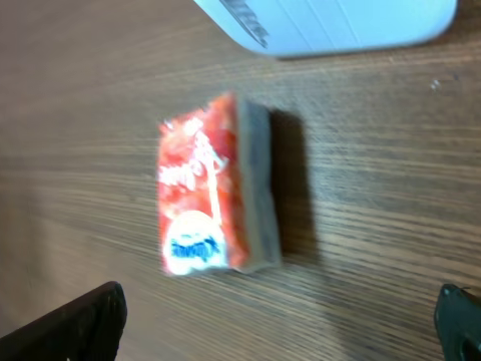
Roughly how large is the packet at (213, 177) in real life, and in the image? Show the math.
Real size ≈ 6.3 cm
Endpoints: (207, 106), (222, 269)
Size in the image = √((222 - 207)² + (269 - 106)²) = 164 px
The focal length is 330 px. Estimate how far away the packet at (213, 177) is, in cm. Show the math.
Distance from the camera = focal length × real size / size in the image = 330 × 6.3 / 164 = 12.7 cm
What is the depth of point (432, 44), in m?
0.117
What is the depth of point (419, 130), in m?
0.117
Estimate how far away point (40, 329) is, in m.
0.064
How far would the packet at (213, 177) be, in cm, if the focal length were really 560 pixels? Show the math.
Distance from the camera = focal length × real size / size in the image = 560 × 6.3 / 164 = 21.5 cm
